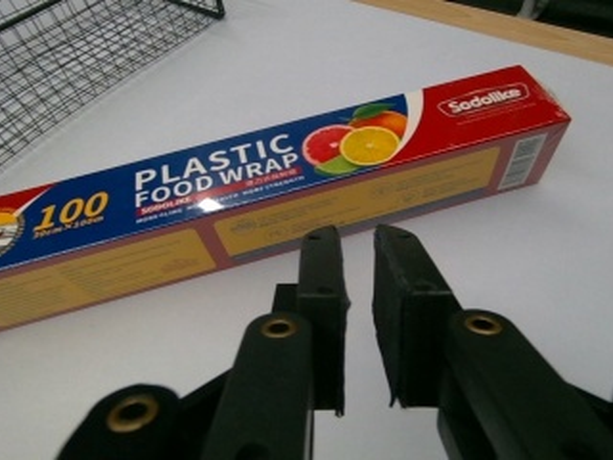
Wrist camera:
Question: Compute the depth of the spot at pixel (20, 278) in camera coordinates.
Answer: Roughly 20.6cm

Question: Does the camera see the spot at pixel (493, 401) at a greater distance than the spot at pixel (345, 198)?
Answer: No

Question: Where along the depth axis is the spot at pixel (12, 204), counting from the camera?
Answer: Roughly 22.0cm

